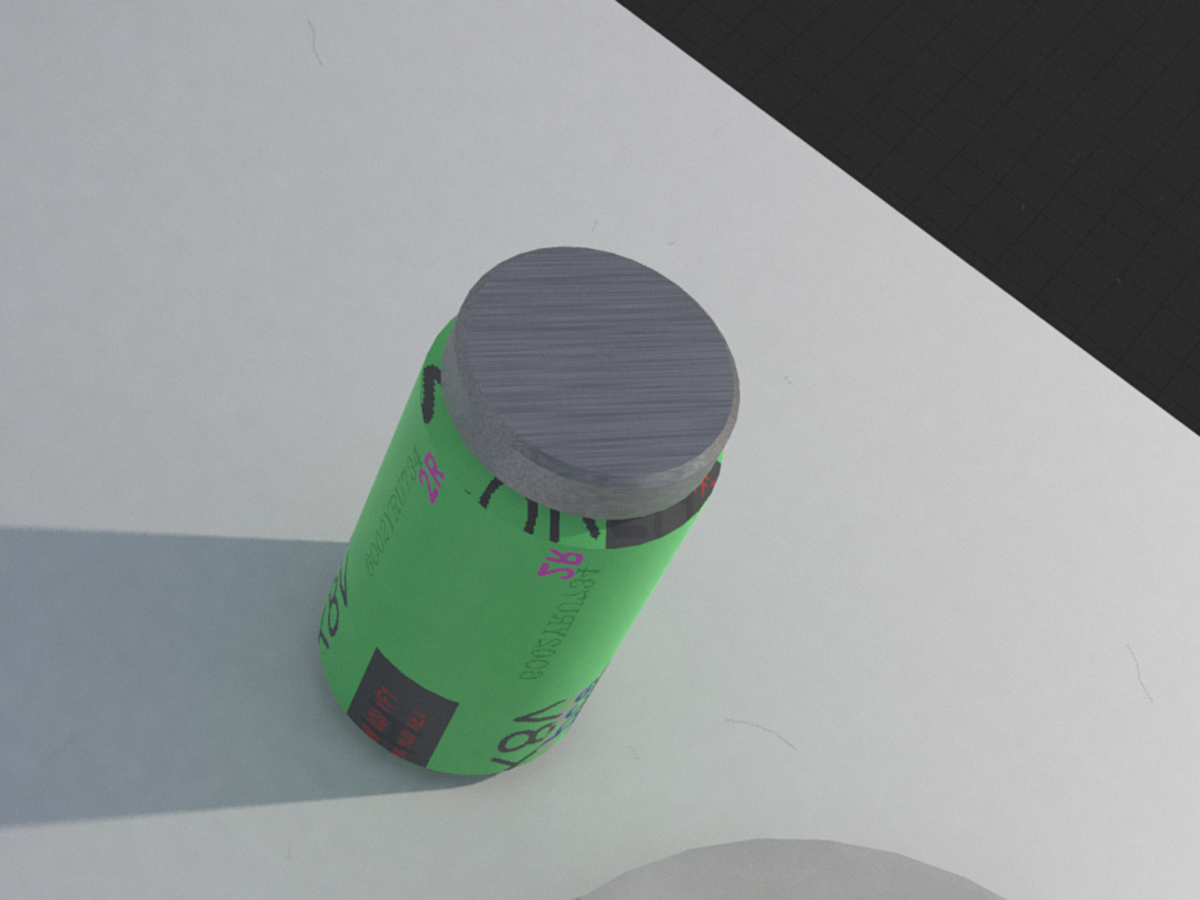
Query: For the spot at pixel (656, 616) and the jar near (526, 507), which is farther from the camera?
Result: spot at pixel (656, 616)
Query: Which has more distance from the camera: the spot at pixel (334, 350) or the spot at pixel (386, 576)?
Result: spot at pixel (334, 350)
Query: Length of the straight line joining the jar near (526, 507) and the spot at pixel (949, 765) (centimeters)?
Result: 17.9
